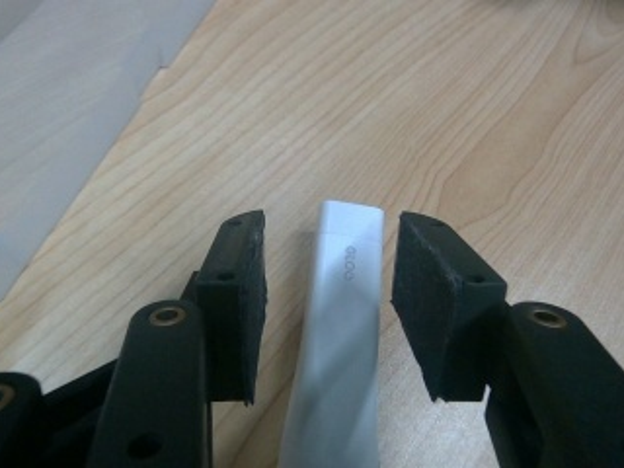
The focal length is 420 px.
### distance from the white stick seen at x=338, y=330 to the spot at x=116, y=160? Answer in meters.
About 0.106 m.

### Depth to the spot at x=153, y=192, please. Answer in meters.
About 0.146 m.

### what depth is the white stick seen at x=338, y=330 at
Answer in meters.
About 0.093 m.

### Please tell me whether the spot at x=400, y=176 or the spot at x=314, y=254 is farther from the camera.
The spot at x=400, y=176.

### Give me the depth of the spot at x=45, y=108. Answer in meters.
About 0.156 m.

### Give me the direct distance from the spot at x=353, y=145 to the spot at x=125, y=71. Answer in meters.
About 0.098 m.

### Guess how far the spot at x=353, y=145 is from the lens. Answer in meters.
About 0.167 m.

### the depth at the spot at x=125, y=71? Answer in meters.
About 0.169 m.

